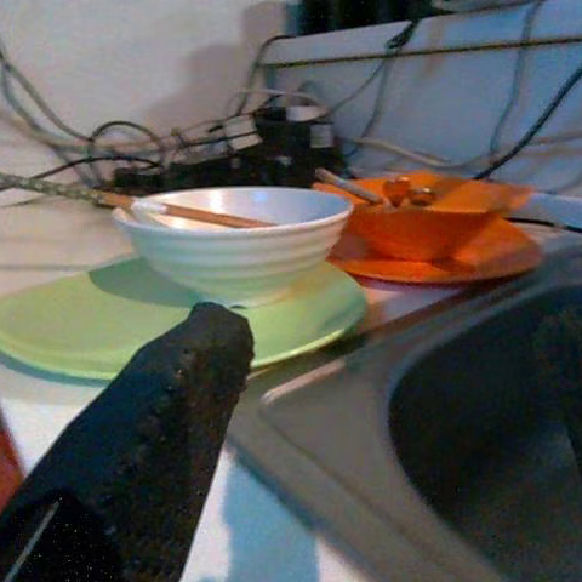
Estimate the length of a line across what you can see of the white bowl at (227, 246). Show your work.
Actual size ≈ 12.2 cm
Endpoints: (133, 246), (331, 246)
Apparent size = 331 - 133 = 198 px
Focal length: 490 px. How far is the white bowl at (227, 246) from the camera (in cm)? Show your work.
Depth = focal length · actual size / apparent size = 490 · 12.2 / 198 = 30.2 cm
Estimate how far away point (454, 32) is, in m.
0.581
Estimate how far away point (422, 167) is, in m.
0.681
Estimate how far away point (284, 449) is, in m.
0.212
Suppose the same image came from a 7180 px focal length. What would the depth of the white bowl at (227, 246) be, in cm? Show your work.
Depth = focal length · actual size / apparent size = 7180 · 12.2 / 198 = 442.4 cm
